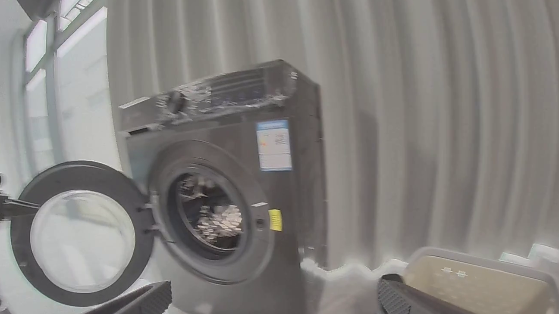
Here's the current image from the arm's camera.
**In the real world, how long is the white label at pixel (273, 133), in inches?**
Approximately 4.2 in

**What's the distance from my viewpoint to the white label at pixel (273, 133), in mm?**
Approximately 477 mm

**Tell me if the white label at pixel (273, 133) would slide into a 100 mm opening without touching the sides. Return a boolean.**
True

